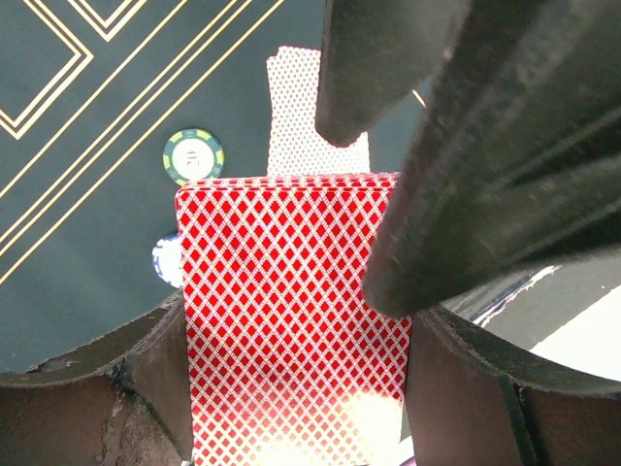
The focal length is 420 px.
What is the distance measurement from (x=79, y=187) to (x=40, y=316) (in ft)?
0.359

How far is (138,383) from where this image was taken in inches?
2.90

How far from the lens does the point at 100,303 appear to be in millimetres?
318

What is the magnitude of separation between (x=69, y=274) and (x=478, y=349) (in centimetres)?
30.9

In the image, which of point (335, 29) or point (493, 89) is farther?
point (335, 29)

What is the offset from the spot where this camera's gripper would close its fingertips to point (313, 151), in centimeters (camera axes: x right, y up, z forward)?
(0.4, 7.5, 14.4)

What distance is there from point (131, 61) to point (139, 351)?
248 mm

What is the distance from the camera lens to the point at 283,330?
113 millimetres

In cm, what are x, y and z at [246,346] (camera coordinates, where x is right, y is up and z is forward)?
(-1.7, -3.0, 11.2)

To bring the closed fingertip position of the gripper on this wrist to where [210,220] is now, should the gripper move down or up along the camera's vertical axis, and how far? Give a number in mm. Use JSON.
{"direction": "up", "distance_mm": 22}

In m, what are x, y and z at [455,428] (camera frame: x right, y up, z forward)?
(0.031, -0.041, 0.088)

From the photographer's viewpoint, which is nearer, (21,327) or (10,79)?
(10,79)

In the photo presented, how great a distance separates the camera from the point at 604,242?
6.9 centimetres

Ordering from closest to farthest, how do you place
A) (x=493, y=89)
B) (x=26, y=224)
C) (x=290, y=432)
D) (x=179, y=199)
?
(x=493, y=89), (x=179, y=199), (x=290, y=432), (x=26, y=224)

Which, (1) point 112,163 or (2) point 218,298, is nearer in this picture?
(2) point 218,298

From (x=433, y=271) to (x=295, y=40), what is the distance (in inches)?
9.45

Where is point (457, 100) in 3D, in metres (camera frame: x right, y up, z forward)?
(0.018, 0.016, 0.052)

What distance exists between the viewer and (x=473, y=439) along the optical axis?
7.9 centimetres

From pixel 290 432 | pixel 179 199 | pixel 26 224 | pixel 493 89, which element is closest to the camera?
pixel 493 89

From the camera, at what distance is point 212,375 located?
0.371ft

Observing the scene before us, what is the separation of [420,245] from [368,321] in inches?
2.05

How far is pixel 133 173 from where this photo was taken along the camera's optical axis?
0.291m

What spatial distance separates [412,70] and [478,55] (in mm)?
77

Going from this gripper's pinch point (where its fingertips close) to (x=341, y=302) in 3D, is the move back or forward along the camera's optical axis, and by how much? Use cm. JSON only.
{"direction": "back", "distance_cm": 3.6}

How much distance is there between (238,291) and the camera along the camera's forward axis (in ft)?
0.355

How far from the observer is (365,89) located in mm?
121

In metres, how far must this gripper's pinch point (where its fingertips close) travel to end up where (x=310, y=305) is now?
0.037
